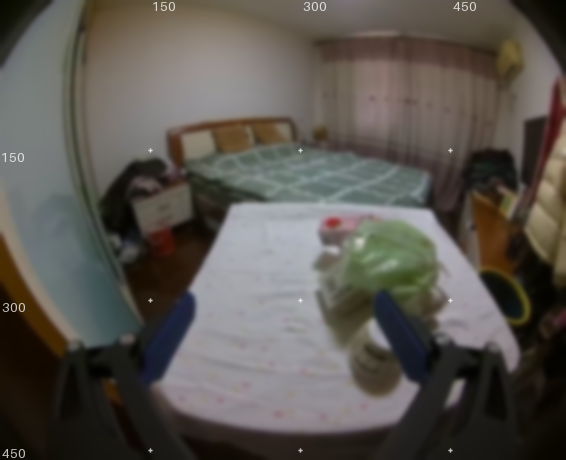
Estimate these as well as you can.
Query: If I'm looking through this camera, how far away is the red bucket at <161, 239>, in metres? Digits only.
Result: 1.61
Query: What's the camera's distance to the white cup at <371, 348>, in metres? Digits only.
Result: 0.21
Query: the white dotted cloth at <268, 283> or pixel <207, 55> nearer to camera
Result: white dotted cloth at <268, 283>
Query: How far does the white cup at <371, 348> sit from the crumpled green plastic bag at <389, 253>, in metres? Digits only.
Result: 0.13
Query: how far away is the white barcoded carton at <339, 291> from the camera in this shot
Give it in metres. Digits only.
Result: 0.30
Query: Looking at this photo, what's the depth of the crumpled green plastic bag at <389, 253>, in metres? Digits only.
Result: 0.27
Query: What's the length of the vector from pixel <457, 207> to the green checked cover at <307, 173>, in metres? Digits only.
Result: 2.26
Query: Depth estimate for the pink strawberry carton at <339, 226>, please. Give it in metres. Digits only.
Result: 0.40
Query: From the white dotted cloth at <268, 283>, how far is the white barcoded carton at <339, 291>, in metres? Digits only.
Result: 0.13
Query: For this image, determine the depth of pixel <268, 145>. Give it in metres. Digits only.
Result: 2.56
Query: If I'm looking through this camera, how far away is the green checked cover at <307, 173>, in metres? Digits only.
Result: 1.71
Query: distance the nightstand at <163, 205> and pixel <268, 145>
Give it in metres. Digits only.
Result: 1.48
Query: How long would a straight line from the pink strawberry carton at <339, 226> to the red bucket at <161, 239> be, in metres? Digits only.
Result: 1.64
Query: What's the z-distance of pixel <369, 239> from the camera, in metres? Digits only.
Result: 0.29
